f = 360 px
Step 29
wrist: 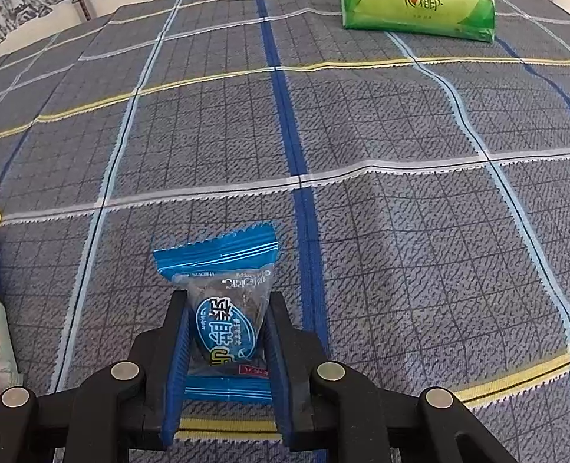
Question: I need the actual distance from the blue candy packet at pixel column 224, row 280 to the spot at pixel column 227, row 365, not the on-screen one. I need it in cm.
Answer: 2.8

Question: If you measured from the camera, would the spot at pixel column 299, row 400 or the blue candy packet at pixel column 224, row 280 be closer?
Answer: spot at pixel column 299, row 400

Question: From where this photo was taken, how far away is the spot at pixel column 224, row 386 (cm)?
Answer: 10.9

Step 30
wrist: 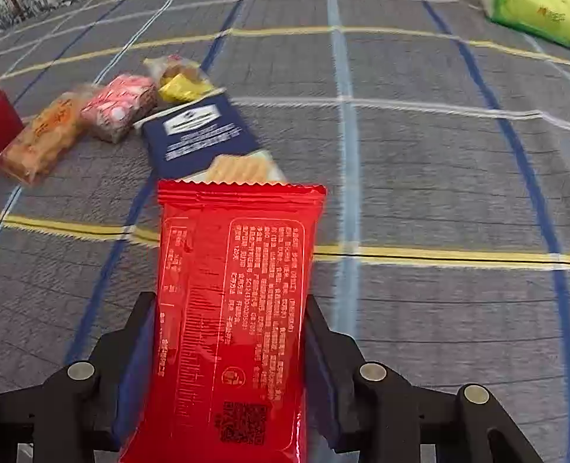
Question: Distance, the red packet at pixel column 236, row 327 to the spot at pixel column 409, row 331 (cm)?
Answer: 6.7

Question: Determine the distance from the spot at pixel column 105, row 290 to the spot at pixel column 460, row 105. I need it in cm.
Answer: 23.1

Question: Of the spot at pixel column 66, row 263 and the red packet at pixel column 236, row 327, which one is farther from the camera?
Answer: spot at pixel column 66, row 263

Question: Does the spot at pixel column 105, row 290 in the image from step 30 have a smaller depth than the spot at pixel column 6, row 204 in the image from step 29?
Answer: yes

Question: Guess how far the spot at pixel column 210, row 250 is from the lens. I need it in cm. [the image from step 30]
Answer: 11.8

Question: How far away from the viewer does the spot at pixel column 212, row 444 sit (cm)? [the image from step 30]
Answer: 9.3

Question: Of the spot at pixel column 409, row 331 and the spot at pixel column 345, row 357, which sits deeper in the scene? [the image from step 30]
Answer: spot at pixel column 409, row 331

